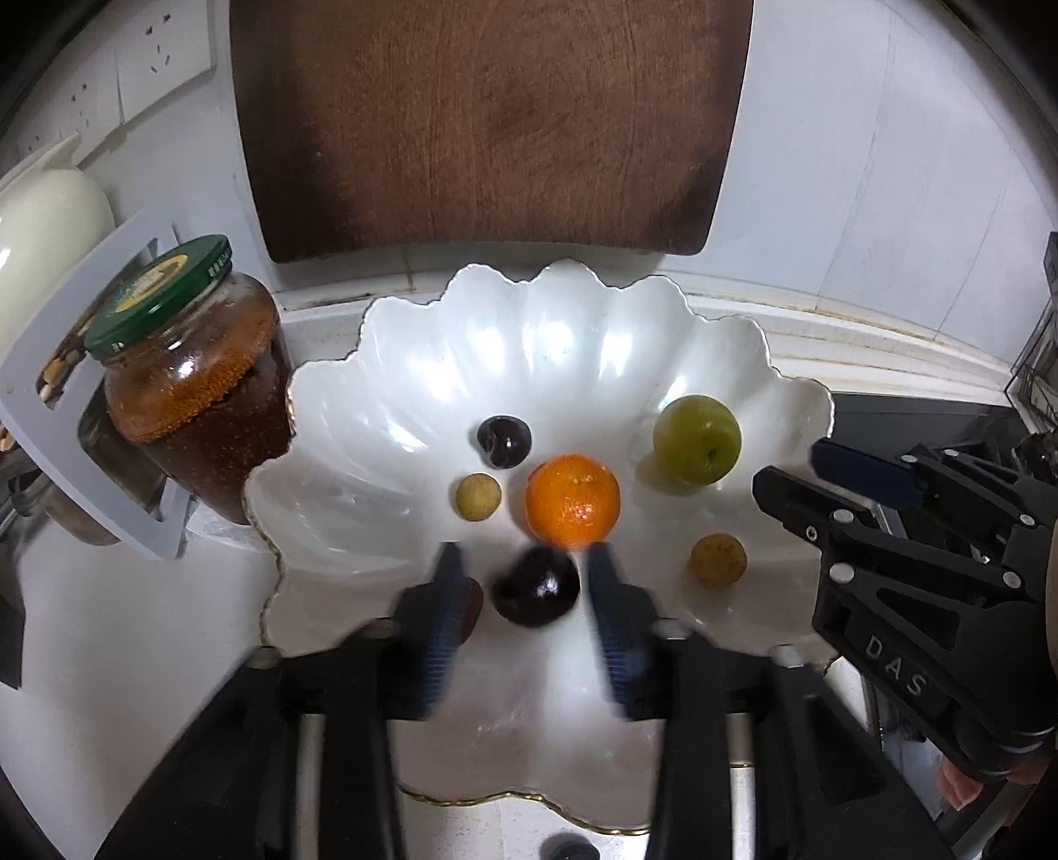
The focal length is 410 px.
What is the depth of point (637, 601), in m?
0.089
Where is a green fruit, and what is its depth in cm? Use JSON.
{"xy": [697, 448], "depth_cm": 18.8}
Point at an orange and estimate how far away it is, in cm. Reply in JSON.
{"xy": [573, 500], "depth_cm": 17.2}
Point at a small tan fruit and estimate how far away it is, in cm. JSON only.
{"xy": [477, 497], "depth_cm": 19.1}
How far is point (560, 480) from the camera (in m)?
0.175
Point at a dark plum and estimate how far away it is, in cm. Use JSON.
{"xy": [537, 585], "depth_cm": 10.6}
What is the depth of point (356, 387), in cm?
19.5
